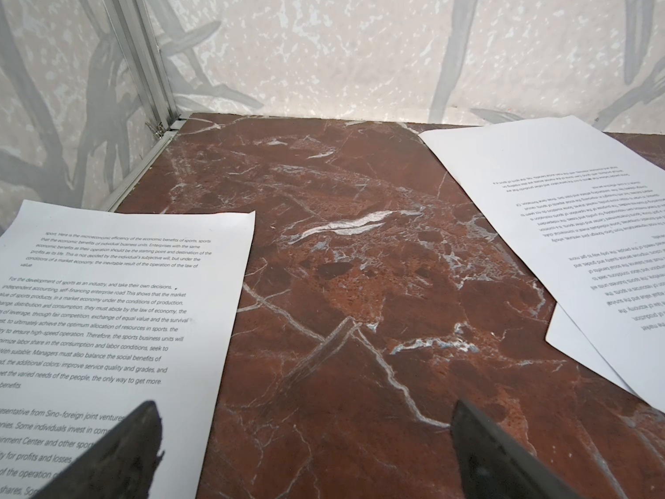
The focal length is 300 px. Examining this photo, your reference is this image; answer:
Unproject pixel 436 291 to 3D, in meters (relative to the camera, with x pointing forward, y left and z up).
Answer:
(0.223, -0.074, -0.028)

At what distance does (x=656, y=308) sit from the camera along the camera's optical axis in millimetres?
224

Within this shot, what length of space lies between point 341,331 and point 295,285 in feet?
0.15

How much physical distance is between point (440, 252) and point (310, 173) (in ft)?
0.49

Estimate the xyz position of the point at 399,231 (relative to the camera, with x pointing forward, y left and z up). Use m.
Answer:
(0.262, -0.056, 0.015)

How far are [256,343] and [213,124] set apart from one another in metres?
0.30

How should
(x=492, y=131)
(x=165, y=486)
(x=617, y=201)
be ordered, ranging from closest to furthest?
(x=165, y=486) < (x=617, y=201) < (x=492, y=131)

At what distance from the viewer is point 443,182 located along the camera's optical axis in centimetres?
31.0

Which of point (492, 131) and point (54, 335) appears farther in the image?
point (492, 131)

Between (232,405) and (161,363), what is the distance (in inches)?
2.08

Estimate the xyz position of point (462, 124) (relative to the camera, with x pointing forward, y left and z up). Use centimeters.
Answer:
(42.6, -17.7, 16.1)

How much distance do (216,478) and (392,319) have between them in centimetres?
13.3

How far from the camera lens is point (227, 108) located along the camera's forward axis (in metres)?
0.42

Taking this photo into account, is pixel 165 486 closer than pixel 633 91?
Yes

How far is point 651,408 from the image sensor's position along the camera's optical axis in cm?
18.1

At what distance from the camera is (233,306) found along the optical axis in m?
0.20

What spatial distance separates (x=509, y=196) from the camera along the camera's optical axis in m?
0.30

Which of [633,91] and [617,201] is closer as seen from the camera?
[617,201]

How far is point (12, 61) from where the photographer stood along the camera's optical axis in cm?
23.1

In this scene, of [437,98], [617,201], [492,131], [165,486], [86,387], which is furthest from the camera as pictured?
[437,98]

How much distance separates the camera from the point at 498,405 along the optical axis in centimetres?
17.5

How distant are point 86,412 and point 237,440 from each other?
0.09m

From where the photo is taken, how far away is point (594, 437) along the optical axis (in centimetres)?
16.9
